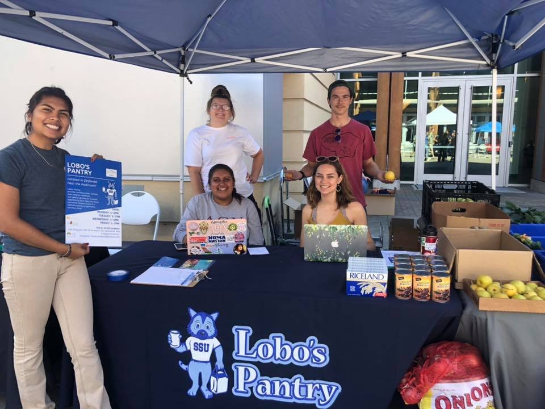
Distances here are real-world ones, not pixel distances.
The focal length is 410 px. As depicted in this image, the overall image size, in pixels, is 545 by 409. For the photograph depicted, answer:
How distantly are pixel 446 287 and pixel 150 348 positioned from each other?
1.39 meters

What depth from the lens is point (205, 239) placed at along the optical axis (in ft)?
8.06

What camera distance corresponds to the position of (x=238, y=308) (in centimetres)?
186

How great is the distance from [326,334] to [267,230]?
340 centimetres

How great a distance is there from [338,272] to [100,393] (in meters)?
1.28

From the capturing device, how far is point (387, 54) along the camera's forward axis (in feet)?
10.7

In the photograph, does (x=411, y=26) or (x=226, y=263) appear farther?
(x=411, y=26)

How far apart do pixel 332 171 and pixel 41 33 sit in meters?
2.09

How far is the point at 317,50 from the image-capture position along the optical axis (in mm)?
3357

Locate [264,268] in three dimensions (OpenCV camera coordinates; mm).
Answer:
(-44, 348, 2203)

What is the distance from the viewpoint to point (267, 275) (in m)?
2.10

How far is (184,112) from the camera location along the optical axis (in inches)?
181

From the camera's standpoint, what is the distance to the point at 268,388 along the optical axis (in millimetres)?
1856

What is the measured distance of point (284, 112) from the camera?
22.2 feet

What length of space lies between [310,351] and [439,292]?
62 cm

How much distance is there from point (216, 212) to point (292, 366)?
1.33 m

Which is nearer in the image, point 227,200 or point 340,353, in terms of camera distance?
point 340,353

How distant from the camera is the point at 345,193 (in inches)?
104

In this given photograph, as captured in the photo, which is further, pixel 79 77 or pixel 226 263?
pixel 79 77

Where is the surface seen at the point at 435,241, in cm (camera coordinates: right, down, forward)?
(85, 19, 212)

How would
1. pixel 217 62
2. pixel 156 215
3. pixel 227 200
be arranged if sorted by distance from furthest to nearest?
pixel 156 215 → pixel 217 62 → pixel 227 200

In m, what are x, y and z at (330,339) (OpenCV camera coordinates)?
(0.25, 0.59, 1.80)

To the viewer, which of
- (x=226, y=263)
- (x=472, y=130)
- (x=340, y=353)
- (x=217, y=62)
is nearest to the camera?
(x=340, y=353)
